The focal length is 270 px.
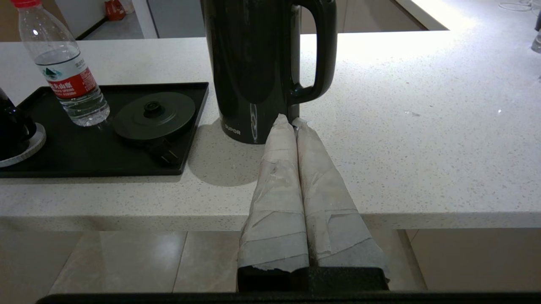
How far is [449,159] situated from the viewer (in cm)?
39.7

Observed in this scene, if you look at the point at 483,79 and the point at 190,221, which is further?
the point at 483,79

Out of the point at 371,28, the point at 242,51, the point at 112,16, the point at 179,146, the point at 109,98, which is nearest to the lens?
the point at 242,51

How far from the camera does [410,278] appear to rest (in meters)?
1.13

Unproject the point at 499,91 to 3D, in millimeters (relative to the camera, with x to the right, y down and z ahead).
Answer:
(436, -119, 513)

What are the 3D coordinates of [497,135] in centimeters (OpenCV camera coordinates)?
(36.1, -2.9, 42.9)

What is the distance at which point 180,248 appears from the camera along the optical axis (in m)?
1.25

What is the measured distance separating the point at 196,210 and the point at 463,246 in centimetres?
94.4

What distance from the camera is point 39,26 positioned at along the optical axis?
15.33 inches

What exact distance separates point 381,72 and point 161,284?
3.769 feet

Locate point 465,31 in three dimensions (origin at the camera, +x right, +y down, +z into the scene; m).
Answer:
(0.516, -0.325, 0.713)

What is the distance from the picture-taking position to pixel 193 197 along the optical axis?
368mm

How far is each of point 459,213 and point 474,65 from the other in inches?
16.54

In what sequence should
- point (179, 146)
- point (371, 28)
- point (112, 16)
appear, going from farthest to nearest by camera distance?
point (112, 16) → point (371, 28) → point (179, 146)

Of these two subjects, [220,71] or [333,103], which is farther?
[333,103]

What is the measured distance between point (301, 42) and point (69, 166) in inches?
22.79

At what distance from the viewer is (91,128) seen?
18.78 inches

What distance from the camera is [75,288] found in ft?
3.71

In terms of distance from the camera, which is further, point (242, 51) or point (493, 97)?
point (493, 97)

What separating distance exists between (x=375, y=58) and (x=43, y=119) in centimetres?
69.3

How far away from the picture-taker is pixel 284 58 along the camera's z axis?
0.35 metres

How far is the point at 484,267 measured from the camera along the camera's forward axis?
0.81m

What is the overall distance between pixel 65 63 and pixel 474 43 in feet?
2.83
